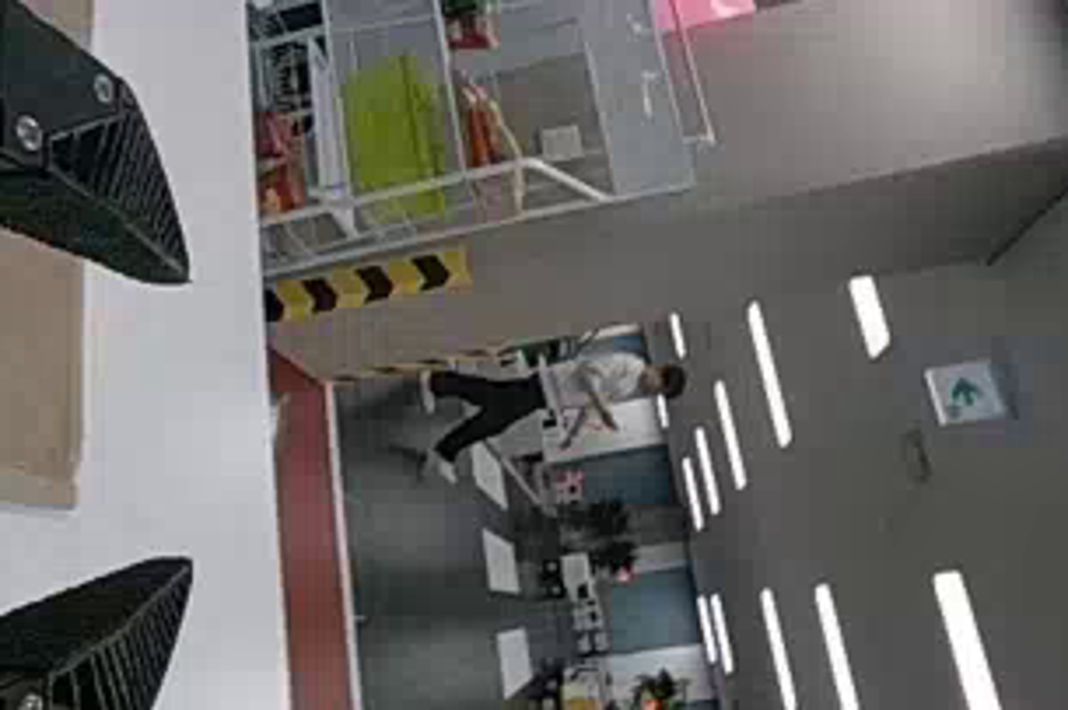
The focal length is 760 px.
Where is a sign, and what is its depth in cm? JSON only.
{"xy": [968, 393], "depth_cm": 290.7}
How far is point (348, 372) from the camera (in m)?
3.182
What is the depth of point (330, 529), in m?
3.196
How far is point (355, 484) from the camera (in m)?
3.604
